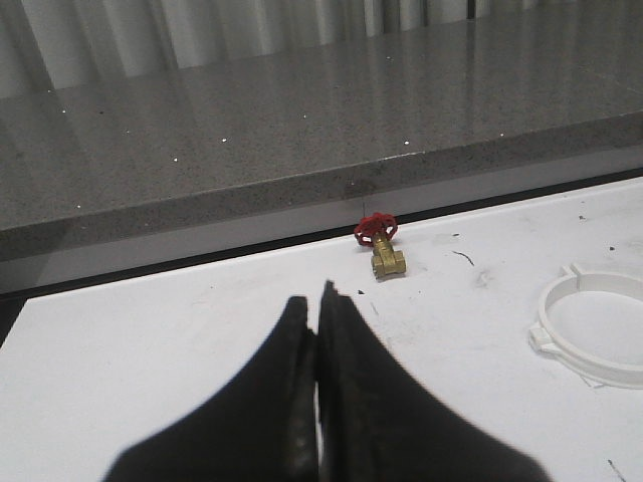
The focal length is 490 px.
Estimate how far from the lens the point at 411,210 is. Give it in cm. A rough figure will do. 62
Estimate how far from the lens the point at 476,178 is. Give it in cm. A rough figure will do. 61
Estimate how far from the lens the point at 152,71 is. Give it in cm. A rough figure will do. 112
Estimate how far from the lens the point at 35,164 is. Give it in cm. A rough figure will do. 71
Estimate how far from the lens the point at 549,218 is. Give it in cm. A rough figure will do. 59
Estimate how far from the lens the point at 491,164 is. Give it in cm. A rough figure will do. 60
